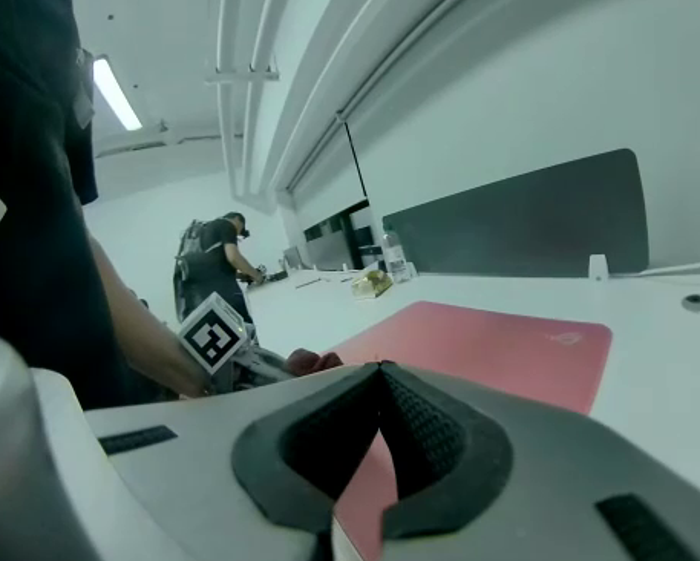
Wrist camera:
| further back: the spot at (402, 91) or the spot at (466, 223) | the spot at (402, 91) |
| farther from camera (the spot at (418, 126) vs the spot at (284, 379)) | the spot at (418, 126) |
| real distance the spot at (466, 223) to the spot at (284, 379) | 56 centimeters |
